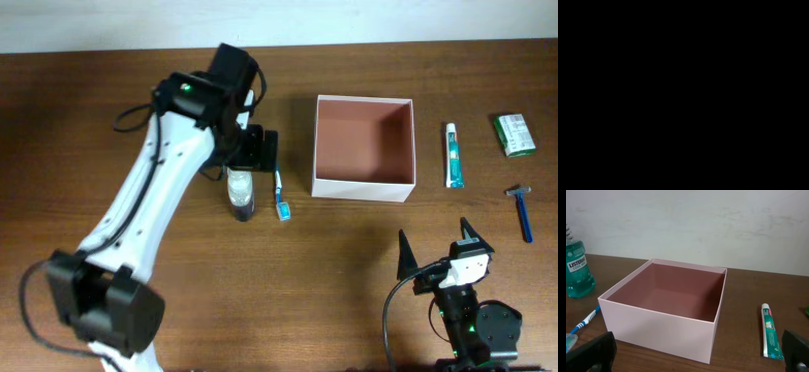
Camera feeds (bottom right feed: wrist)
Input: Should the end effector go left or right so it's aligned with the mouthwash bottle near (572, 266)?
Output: left
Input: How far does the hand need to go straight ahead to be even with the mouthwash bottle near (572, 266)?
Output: about 286 millimetres
